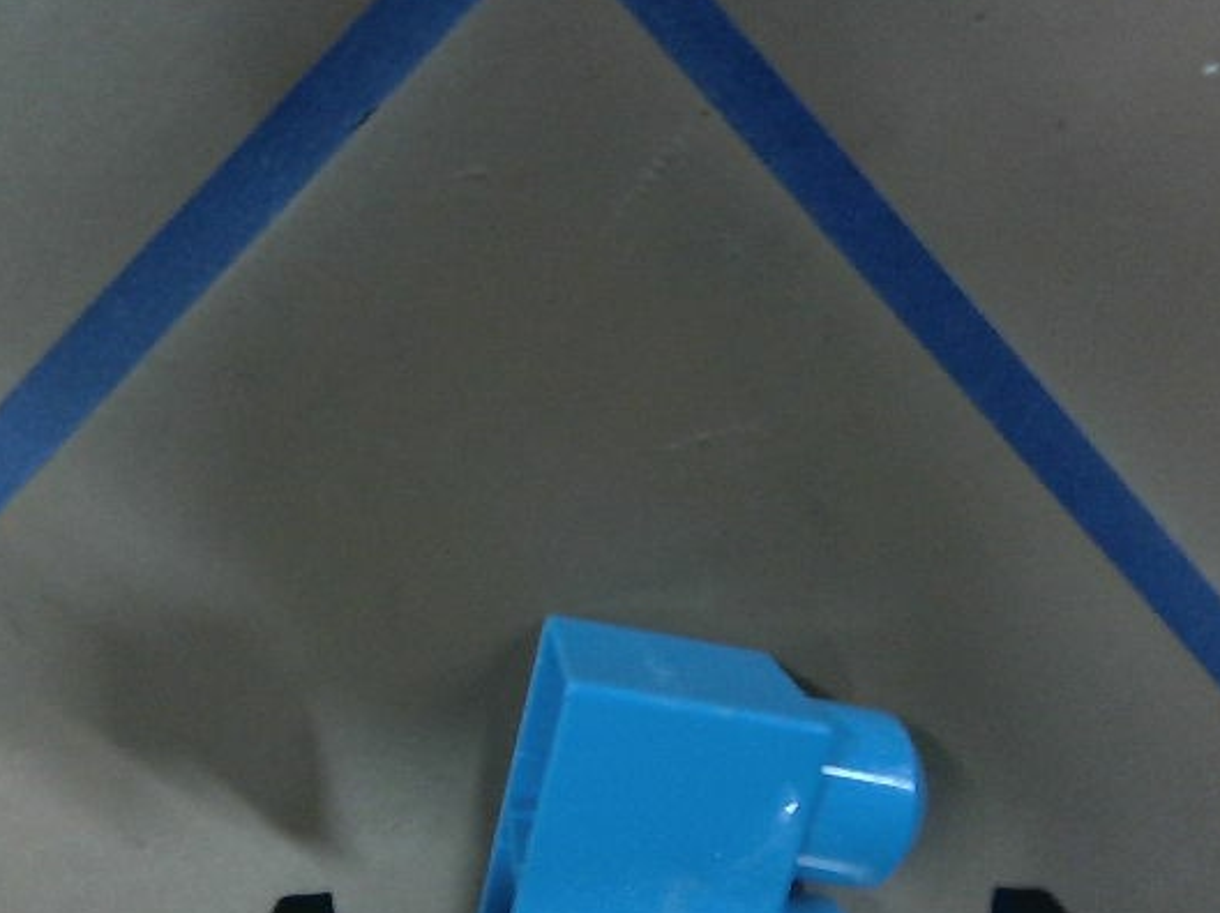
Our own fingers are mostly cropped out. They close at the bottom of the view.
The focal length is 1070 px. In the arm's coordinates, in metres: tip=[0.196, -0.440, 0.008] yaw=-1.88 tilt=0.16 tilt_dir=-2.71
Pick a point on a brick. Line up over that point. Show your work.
Brick: at (672, 893)
Going straight down, the gripper lands at: (667, 907)
Offset right in the image: about -0.003 m
Offset up in the image: about 0.012 m
Image right, in the arm's axes = (cos(yaw), sin(yaw)) = (cos(-1.88), sin(-1.88)) = (-0.304, -0.953)
Image up, in the arm's axes = (-sin(yaw), cos(yaw)) = (0.953, -0.304)
Move = offset right * image right + offset up * image up = -0.003 * (-0.304, -0.953) + 0.012 * (0.953, -0.304) = (0.012, -0.001) m
Target = tip + move = (0.196, -0.440) + (0.012, -0.001) = (0.208, -0.441) m
Length of the move = sqrt(0.012^2 + (-0.001)^2) = 0.012 m
Lined up before moving (within 0.02 m)? 0.012 < 0.02, so yes
